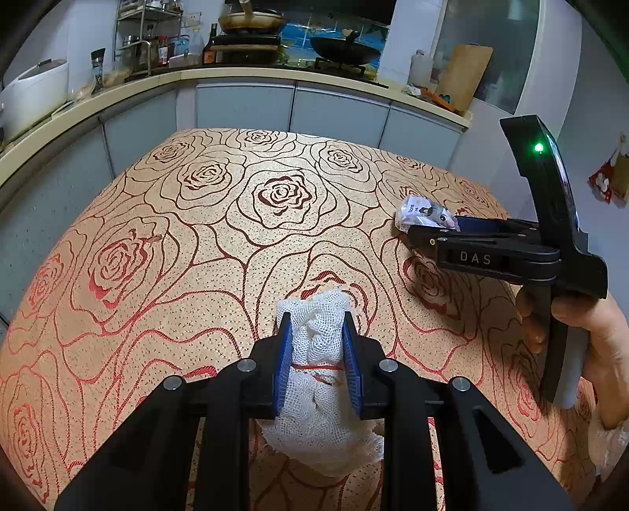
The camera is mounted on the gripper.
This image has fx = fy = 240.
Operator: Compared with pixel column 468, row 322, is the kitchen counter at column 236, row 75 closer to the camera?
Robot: Nope
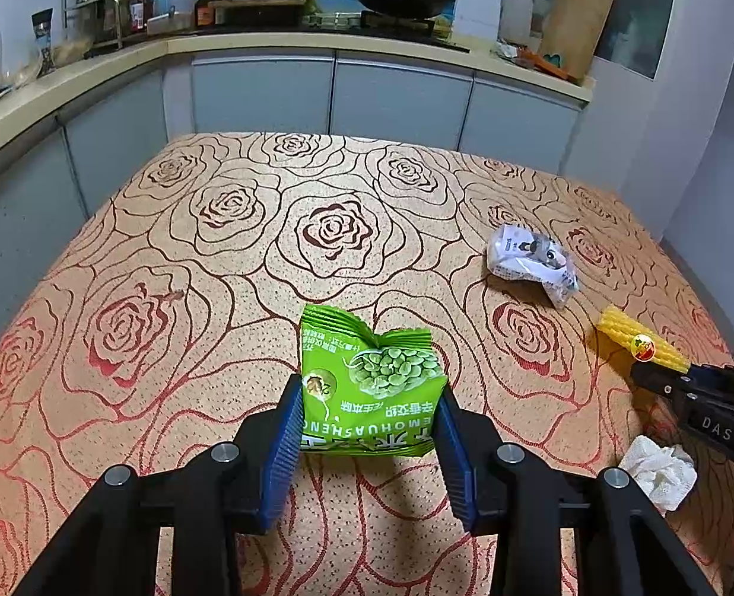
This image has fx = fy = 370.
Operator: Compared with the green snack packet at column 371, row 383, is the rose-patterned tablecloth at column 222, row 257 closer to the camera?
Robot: Nope
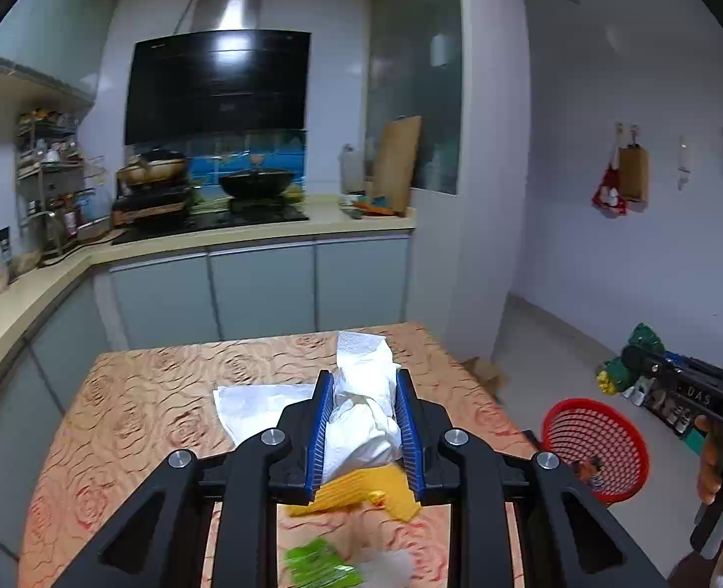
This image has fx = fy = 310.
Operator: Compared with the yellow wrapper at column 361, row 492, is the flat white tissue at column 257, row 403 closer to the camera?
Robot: Yep
